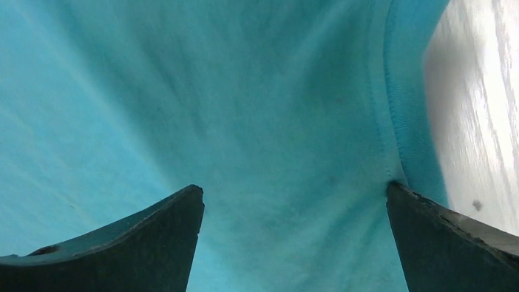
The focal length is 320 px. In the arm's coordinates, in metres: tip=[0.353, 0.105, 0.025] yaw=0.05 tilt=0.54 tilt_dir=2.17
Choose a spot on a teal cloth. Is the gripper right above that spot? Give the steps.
Teal cloth: at (231, 83)
Spot straight below the gripper: (303, 178)
Gap right in the image ~ -0.035 m
Gap up in the image ~ 0.046 m
Image right, in the arm's axes = (cos(yaw), sin(yaw)) = (cos(0.05), sin(0.05)) = (0.999, 0.050)
Image up, in the arm's axes = (-sin(yaw), cos(yaw)) = (-0.050, 0.999)
Move = gap right * image right + gap up * image up = -0.035 * (0.999, 0.050) + 0.046 * (-0.050, 0.999) = (-0.037, 0.044) m
New position = tip + move = (0.353, 0.105) + (-0.037, 0.044) = (0.316, 0.149) m
Length of the move = sqrt((-0.037)**2 + 0.044**2) = 0.057 m
Lined up (within 0.02 m)? 0.057 >= 0.02, so no
